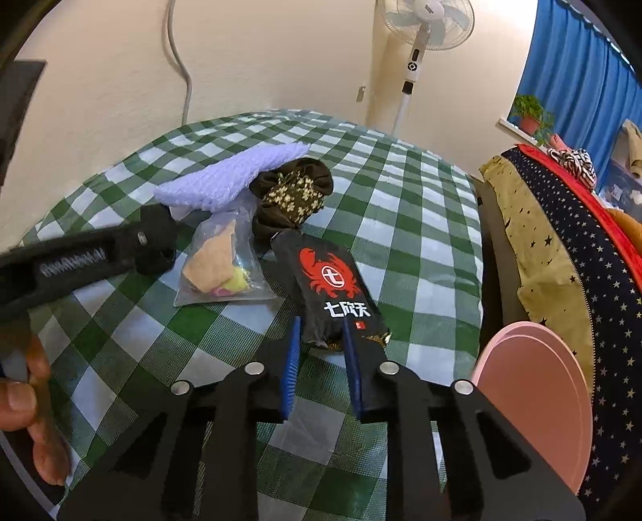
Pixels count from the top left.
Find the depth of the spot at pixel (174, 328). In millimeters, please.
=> Looks like 132 millimeters.
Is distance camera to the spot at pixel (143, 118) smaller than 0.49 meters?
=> yep
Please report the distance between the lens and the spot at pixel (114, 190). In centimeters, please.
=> Its depth is about 19.6 centimeters.
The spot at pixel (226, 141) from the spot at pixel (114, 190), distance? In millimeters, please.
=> Straight line: 180 millimeters.
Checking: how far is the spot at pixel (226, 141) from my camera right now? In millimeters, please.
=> Somewhere near 315 millimeters.
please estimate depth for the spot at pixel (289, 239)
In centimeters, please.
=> I'd estimate 15.3 centimeters.
